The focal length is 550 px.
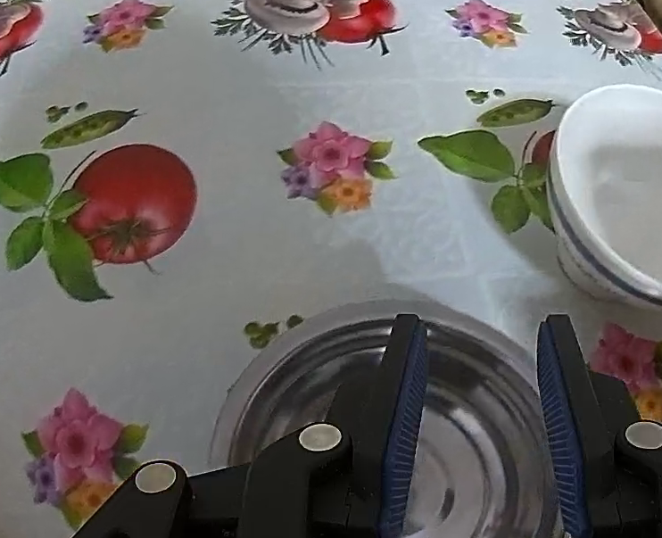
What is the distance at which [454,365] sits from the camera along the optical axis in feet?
0.657

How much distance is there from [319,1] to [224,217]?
6.88 inches

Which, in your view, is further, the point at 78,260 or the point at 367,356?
the point at 78,260

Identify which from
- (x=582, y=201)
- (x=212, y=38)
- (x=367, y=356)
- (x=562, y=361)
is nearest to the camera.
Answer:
(x=562, y=361)

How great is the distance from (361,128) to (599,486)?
0.242 meters

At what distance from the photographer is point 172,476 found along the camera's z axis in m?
0.080

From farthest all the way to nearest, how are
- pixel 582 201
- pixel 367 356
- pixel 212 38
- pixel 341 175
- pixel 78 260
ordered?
pixel 212 38
pixel 341 175
pixel 78 260
pixel 582 201
pixel 367 356

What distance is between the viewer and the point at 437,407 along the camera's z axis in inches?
8.24

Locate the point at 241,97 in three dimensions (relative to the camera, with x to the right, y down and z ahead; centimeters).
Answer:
(-5.2, -9.1, 28.9)

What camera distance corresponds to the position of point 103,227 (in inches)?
9.73

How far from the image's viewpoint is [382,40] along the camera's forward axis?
319 mm

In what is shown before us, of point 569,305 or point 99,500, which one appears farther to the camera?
point 569,305

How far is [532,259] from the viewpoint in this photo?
0.255m

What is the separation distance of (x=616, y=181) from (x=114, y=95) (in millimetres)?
268

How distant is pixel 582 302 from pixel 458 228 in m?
0.071

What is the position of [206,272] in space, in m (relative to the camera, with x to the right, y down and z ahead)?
(-0.056, 0.003, 0.241)

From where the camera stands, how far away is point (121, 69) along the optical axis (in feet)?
0.959

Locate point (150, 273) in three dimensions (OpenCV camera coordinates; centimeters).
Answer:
(-8.2, 0.4, 23.9)

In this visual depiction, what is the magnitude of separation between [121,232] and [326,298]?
0.102 meters

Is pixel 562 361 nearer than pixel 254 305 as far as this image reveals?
Yes

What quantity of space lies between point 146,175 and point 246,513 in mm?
221

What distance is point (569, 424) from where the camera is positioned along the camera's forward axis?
8.3cm

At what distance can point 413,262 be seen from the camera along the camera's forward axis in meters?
0.251
